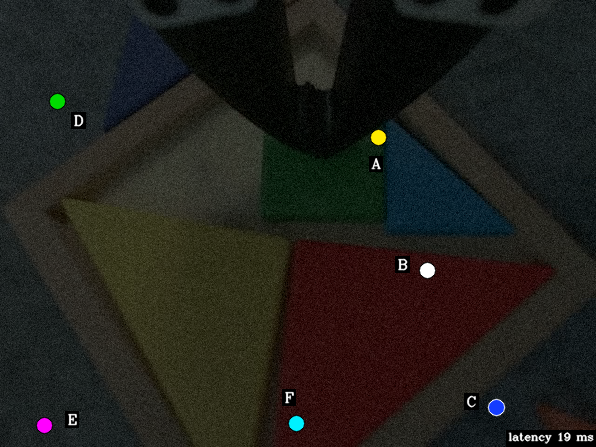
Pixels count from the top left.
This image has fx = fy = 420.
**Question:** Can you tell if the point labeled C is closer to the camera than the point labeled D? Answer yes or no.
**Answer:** yes

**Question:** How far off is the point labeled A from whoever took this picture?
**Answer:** 12.0 cm

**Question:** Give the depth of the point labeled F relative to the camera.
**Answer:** 10.3 cm

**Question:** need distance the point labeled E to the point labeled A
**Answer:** 12.3 cm

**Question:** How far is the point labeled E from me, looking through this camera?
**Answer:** 11.6 cm

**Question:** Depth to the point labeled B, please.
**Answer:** 10.9 cm

